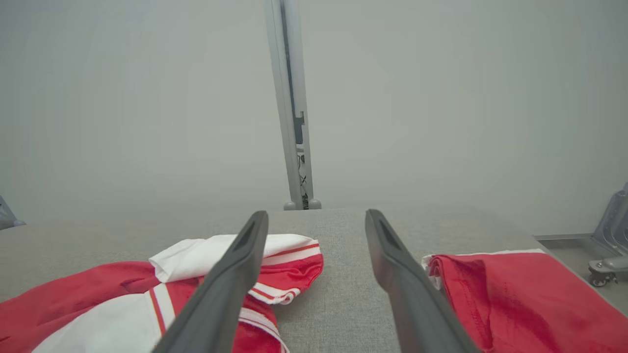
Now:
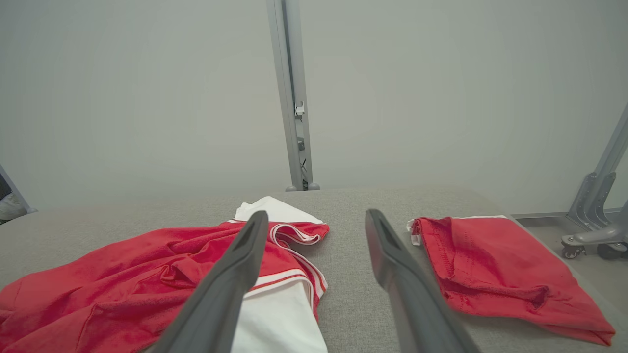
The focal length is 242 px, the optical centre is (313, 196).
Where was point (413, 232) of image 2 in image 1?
[431, 272]
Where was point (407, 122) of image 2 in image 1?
[416, 135]
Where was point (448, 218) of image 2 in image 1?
[480, 262]
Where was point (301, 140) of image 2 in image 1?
[301, 152]
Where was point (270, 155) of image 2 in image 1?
[267, 168]
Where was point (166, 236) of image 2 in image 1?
[124, 271]
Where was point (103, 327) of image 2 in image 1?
out of view
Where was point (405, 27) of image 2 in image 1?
[415, 31]
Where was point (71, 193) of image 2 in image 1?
[59, 206]
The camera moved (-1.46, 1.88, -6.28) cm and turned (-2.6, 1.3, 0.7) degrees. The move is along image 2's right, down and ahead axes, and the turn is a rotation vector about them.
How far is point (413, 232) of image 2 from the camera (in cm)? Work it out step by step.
In image 1: (431, 272)
Lens distortion: small
With the camera's turn undone = (431, 272) rotated by (2.6, -1.3, -0.7) degrees = (424, 258)
Parallax in y = 258 - 232 = 26 px
Pixels from centre = 258 - 196 = 62 px
Depth = (focal length · move down - pixels from centre · move ahead) / parallax = (242 · 1.88 - 62 · (-6.28)) / 26 = (454.96 - (-389.36)) / 26 = 844.32 / 26 = 32.5 cm
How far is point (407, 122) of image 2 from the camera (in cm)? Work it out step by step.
In image 1: (416, 135)
Lens distortion: small
With the camera's turn undone = (416, 135) rotated by (2.6, -1.3, -0.7) degrees = (410, 123)
Parallax in x = 410 - 407 = 3 px, too small to triangulate
Depth ≈ 71.0 cm
